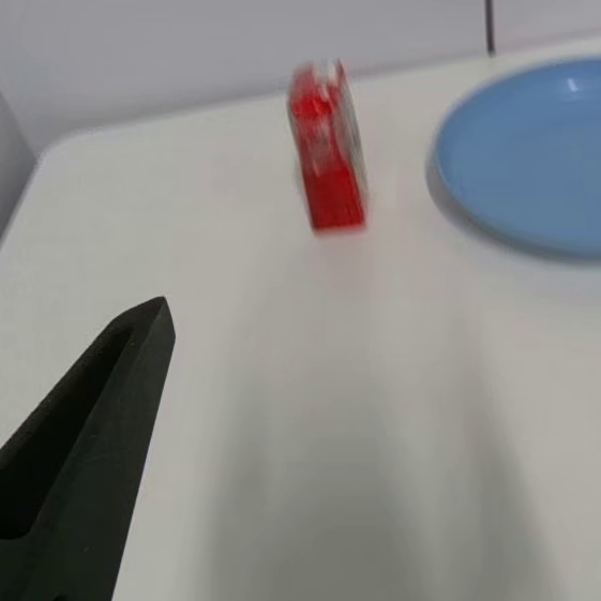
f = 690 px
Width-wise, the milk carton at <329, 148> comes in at 3.6 cm.
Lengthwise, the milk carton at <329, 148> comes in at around 9.5 cm.
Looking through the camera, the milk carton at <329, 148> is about 38.3 cm away.
